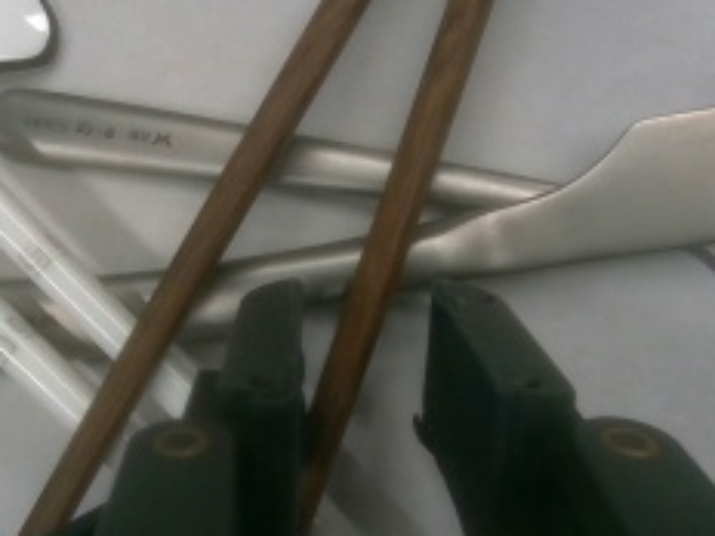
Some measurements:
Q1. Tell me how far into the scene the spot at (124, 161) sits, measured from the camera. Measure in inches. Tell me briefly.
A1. Estimated at 4.8 inches.

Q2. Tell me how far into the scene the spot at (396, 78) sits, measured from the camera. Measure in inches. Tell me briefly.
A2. Estimated at 4.8 inches.

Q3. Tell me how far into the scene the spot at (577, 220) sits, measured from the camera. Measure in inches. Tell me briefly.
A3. Estimated at 4.3 inches.

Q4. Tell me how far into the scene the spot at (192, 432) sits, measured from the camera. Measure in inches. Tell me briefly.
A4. Estimated at 2.6 inches.

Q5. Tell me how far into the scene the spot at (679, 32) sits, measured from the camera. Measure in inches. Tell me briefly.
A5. Estimated at 4.7 inches.

